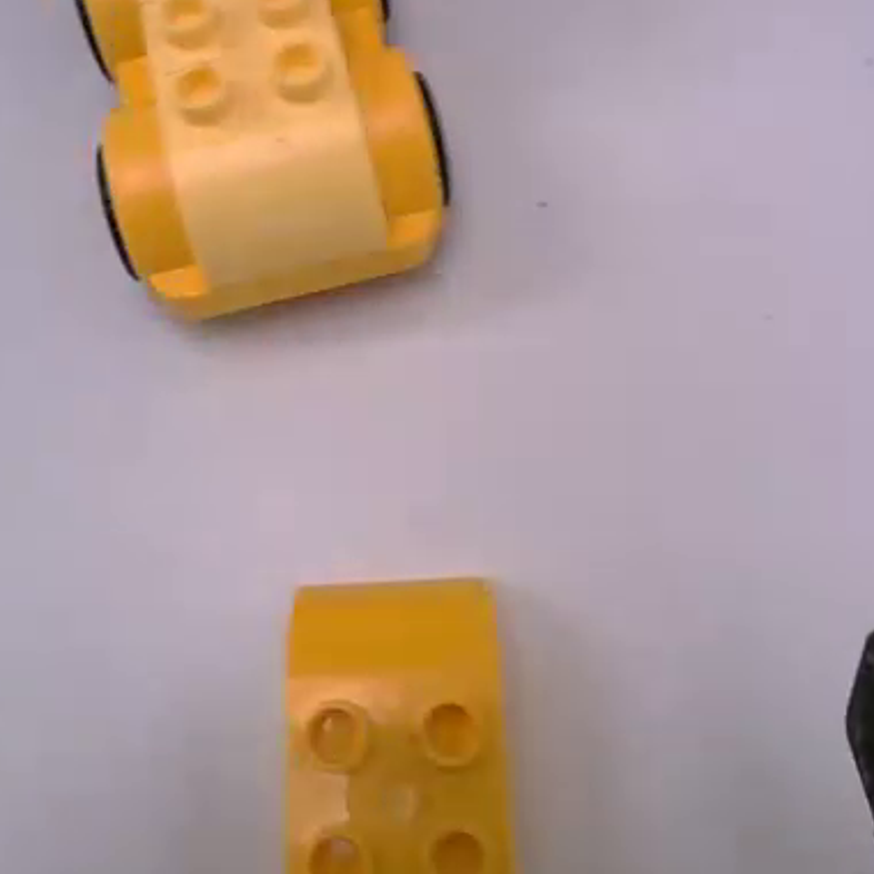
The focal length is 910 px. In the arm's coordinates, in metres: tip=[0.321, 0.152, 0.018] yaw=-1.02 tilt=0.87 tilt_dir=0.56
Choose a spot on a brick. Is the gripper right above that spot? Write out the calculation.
Brick: pixel (399, 748)
Where the gripper would land: (418, 703)
Error right in the image: about -0.003 m
Error up in the image: about -0.005 m
Image right, in the arm's axes = (cos(yaw), sin(yaw)) = (cos(-1.02), sin(-1.02)) = (0.523, -0.852)
Image up, in the arm's axes = (-sin(yaw), cos(yaw)) = (0.852, 0.523)
Move = error right * image right + error up * image up = -0.003 * (0.523, -0.852) + (-0.005) * (0.852, 0.523) = (-0.006, 0.000) m
Goal = tip + move = (0.321, 0.152) + (-0.006, 0.000) = (0.315, 0.152) m
Distance to move = sqrt((-0.006)^2 + 0.000^2) = 0.006 m
Lined up (within 0.02 m)? 0.006 < 0.02, so yes
